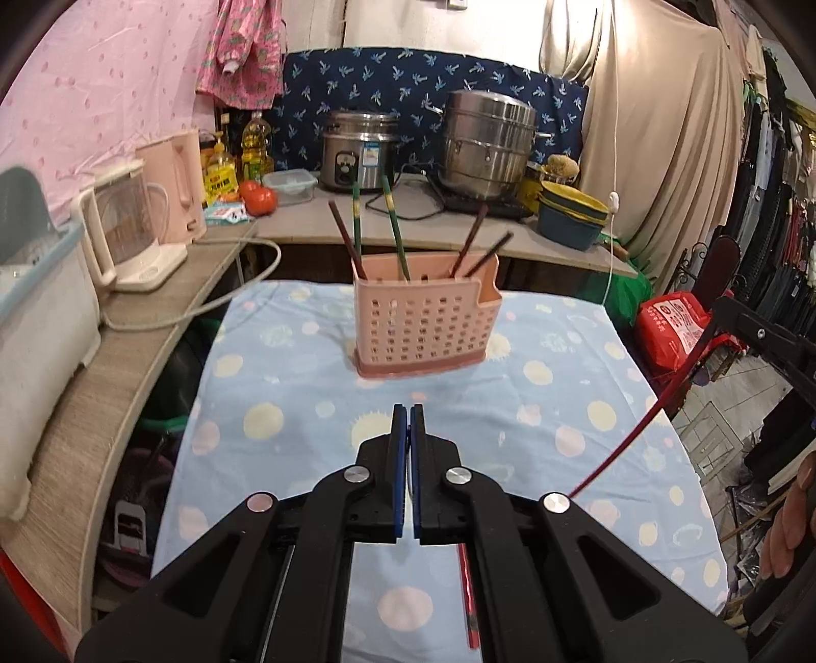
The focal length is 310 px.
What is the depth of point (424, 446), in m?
0.09
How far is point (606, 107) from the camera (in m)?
0.76
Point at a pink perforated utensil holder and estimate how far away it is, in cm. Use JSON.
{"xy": [432, 323], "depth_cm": 37.1}
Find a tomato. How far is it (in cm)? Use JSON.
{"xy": [261, 201], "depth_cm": 69.6}
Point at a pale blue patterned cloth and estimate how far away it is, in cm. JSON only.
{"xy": [284, 410], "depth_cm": 35.4}
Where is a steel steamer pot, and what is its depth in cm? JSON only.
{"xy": [491, 132], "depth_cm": 70.1}
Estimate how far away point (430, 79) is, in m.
0.86
